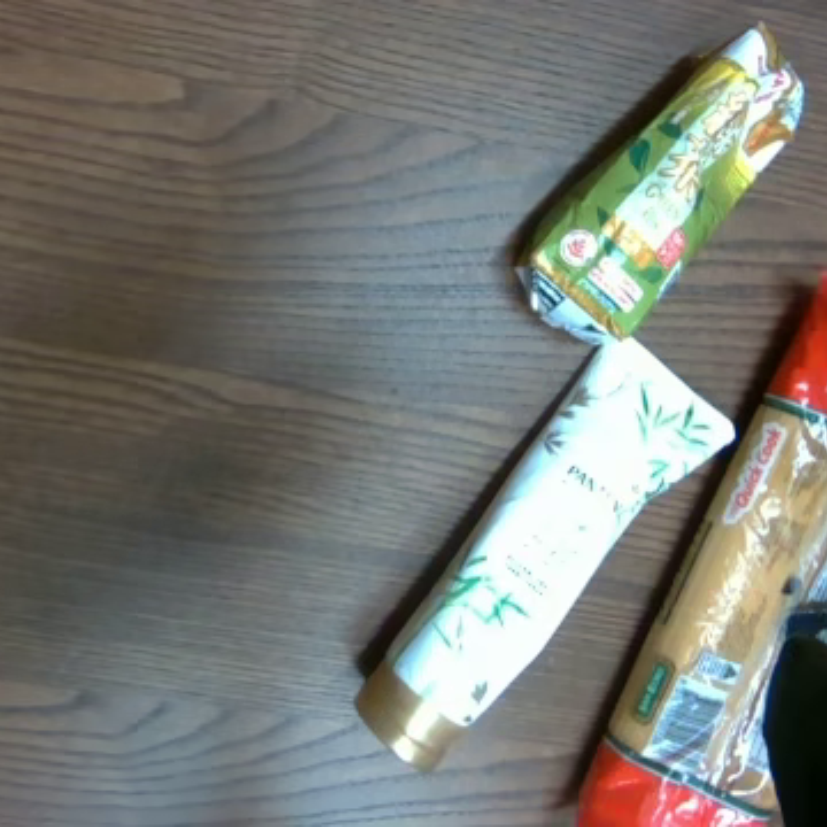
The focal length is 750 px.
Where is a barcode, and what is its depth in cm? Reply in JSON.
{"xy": [692, 708], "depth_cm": 34.3}
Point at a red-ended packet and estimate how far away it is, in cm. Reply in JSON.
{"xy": [821, 501], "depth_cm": 33.8}
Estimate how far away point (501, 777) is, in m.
0.383
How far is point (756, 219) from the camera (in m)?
0.349
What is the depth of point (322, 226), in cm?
33.3
